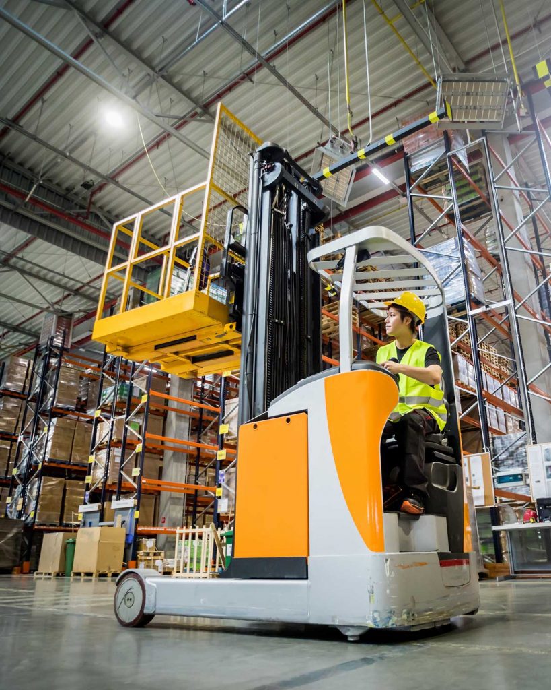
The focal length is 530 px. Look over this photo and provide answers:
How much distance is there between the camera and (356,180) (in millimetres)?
12180

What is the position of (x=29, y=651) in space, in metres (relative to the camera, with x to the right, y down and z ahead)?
(-0.95, 1.18, 2.02)

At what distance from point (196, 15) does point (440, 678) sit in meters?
10.2

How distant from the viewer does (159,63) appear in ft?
32.5

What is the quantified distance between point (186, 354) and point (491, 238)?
9525 millimetres

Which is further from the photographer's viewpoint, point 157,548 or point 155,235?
point 155,235

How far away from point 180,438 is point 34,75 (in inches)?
329

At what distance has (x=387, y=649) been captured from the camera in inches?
80.3

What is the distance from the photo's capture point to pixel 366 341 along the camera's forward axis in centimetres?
1373

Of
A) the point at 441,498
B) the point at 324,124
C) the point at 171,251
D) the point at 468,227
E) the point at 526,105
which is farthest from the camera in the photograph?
the point at 468,227

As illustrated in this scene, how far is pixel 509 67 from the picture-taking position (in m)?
10.1

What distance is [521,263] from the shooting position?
33.1 feet

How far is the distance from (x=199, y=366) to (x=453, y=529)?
2319mm

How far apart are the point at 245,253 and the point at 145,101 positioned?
8682mm

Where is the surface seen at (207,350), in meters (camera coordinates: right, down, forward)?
(-0.52, 0.04, 4.02)

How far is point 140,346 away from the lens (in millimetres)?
3998

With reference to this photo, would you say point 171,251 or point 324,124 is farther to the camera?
point 324,124

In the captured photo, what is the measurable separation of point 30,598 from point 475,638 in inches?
172

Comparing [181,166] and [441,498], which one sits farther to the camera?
[181,166]

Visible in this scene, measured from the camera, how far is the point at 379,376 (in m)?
2.45

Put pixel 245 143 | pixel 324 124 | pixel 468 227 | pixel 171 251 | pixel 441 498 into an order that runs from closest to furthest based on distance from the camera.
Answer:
pixel 441 498, pixel 171 251, pixel 245 143, pixel 324 124, pixel 468 227

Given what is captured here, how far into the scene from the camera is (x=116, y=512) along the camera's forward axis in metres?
11.2

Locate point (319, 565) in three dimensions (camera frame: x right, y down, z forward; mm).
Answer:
(192, 968, 2311)
